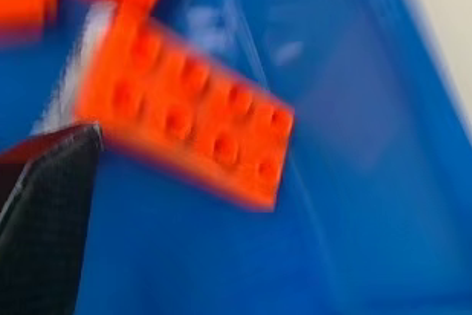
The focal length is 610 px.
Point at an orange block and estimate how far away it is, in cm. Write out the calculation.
Pixel: (165, 104)
Edges: (92, 58), (281, 167)
Apparent size = sqrt((281 - 92)^2 + (167 - 58)^2) = 218 px
Real size ≈ 6.0 cm
Distance = focal length * real size / apparent size = 610 * 6.0 / 218 = 16.8 cm
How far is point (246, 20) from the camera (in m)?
0.185
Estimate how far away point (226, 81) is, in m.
0.167
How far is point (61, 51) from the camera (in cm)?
16.2
